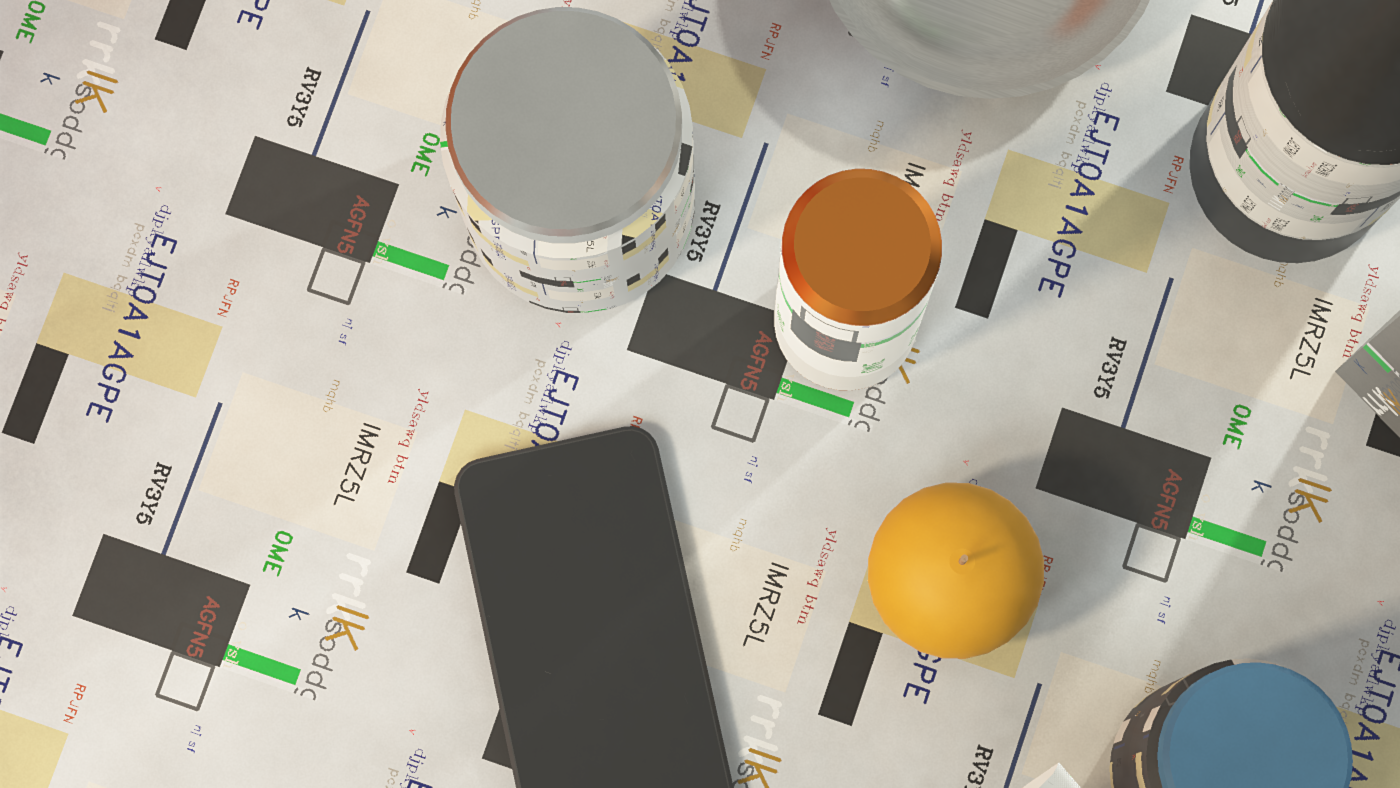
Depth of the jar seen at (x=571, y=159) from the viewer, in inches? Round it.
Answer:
About 39 inches from the camera.
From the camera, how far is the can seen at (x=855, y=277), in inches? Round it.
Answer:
That's 38 inches.
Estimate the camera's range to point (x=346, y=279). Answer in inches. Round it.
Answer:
I'd estimate 43 inches.
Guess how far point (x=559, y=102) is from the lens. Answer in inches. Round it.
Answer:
About 39 inches.
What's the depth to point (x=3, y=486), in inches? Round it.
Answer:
It's about 43 inches away.
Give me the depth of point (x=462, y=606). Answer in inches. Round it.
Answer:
Roughly 43 inches.
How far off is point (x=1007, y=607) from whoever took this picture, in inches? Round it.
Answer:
Close to 41 inches.
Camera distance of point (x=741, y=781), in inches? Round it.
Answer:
Roughly 42 inches from the viewpoint.
